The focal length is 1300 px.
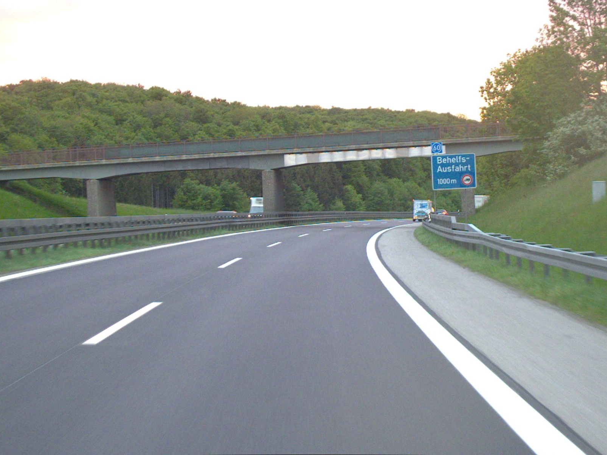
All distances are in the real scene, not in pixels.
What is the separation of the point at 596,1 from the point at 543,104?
394 inches

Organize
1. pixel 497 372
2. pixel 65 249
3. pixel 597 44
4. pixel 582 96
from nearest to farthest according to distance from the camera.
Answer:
pixel 497 372 < pixel 65 249 < pixel 597 44 < pixel 582 96

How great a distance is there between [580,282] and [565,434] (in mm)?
12964

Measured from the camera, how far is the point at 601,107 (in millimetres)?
69752

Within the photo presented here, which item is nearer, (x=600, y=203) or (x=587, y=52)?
(x=600, y=203)

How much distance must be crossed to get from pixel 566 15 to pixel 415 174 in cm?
1210

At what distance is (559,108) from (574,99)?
14.5 ft

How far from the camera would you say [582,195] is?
5106 cm

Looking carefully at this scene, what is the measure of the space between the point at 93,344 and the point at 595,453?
722 centimetres

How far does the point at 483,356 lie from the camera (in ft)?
43.3

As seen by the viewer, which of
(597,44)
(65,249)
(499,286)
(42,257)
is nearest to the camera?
(499,286)

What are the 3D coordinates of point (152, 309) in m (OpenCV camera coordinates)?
(-2.15, 1.16, 18.51)

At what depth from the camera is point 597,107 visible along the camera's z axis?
2745 inches

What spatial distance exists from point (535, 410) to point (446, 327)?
6548mm

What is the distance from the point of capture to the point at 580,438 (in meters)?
8.62

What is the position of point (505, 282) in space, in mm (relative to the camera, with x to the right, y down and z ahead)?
(3930, 1063, 25306)

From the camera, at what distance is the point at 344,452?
8.08 m

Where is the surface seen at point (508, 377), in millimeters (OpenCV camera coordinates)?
(1856, 1342, 11744)

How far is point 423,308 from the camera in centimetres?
1918

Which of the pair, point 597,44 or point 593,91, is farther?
point 593,91

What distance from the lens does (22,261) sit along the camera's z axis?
3050cm

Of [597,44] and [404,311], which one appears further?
[597,44]

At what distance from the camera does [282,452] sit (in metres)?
8.11
